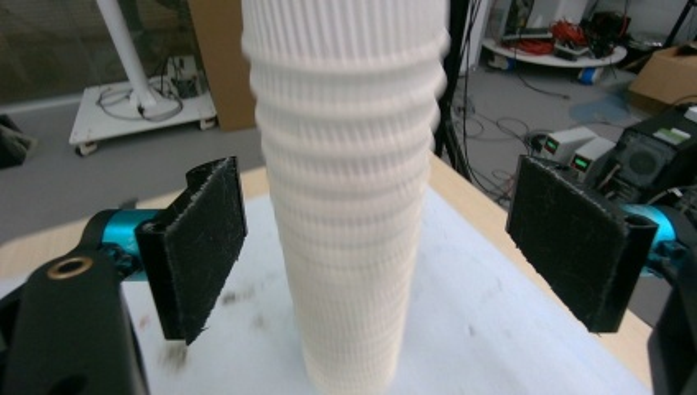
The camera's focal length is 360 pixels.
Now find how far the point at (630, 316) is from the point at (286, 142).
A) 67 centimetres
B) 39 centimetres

B) 39 centimetres

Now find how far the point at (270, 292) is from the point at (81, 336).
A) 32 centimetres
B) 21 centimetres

A) 32 centimetres

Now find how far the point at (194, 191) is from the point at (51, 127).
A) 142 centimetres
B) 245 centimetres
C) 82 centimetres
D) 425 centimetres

B) 245 centimetres

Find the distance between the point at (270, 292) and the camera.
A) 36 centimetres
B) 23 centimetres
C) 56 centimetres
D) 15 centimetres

A) 36 centimetres

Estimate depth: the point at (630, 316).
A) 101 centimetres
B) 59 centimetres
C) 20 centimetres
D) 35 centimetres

D) 35 centimetres

